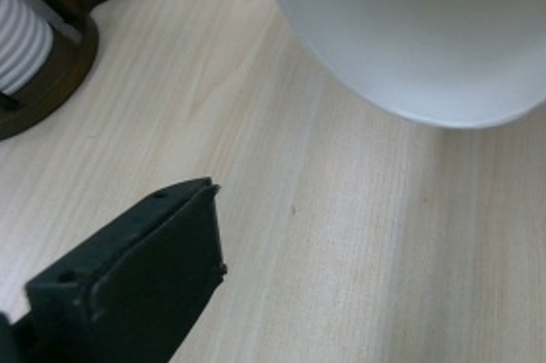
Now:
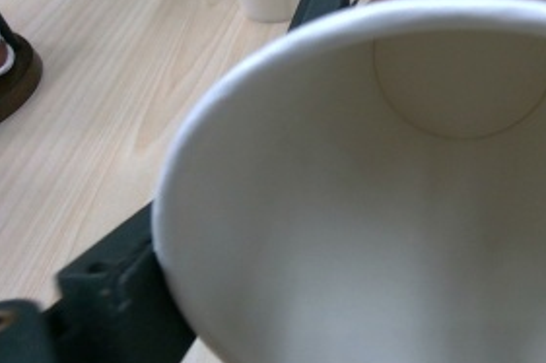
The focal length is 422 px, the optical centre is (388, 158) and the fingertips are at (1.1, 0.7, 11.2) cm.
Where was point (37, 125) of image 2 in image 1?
out of view
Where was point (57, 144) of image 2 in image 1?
out of view
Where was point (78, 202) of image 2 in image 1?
[202, 42]
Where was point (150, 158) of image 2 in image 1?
[258, 4]
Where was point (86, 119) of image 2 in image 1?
out of view
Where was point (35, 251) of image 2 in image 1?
[174, 79]
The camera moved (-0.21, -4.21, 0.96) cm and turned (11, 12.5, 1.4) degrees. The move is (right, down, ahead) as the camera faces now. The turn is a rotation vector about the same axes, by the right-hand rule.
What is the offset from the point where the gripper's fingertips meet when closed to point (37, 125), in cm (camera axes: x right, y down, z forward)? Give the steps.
Match in image 1: out of view, so can't triangulate
Depth ≈ 24.5 cm
Right of the camera ≈ -20.6 cm
Down from the camera ≈ -2.0 cm
From the fingertips = (right, down, depth) - fingertips = (-20.6, -2.0, 24.5) - (1.1, 0.7, 11.2) = (-21.7, -2.7, 13.3) cm
Between the fingers? no
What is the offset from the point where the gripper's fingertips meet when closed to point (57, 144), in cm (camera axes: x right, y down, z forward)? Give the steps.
Match in image 1: out of view, so can't triangulate
Depth ≈ 23.7 cm
Right of the camera ≈ -18.8 cm
Down from the camera ≈ -0.8 cm
From the fingertips = (right, down, depth) - fingertips = (-18.8, -0.8, 23.7) - (1.1, 0.7, 11.2) = (-19.9, -1.5, 12.5) cm
Between the fingers? no
